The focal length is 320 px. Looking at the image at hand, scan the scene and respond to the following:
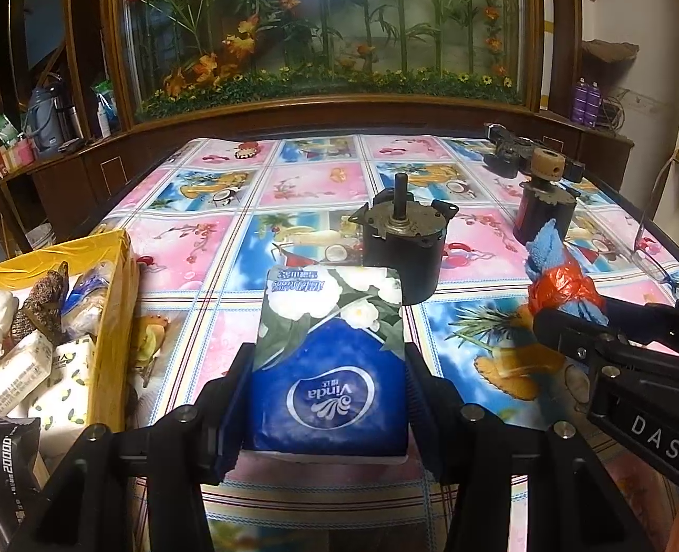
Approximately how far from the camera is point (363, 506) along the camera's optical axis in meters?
0.12

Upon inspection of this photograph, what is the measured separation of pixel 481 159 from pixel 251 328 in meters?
0.46

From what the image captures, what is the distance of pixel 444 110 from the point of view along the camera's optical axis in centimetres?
112.7

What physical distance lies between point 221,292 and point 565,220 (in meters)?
0.32

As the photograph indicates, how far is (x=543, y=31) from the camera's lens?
885mm

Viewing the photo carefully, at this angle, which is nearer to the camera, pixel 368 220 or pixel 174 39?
pixel 368 220

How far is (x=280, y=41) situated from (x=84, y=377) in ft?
4.33

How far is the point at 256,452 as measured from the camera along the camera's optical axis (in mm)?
87

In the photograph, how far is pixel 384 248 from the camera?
20.5 centimetres

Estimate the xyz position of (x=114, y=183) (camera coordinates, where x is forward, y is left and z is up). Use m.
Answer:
(1.177, 1.028, 0.416)

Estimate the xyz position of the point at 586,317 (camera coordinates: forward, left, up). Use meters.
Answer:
(0.119, -0.117, -0.021)

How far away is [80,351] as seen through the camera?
0.15 meters

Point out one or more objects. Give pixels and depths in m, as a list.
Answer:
- tabletop (204,247): 0.296 m
- yellow box (112,331): 0.165 m
- blue tissue pack (330,358): 0.103 m

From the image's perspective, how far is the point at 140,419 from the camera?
15.5 cm

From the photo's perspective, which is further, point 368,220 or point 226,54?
point 226,54

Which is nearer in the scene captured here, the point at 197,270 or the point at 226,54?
the point at 197,270

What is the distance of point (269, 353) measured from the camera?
105mm

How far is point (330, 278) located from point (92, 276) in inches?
8.26
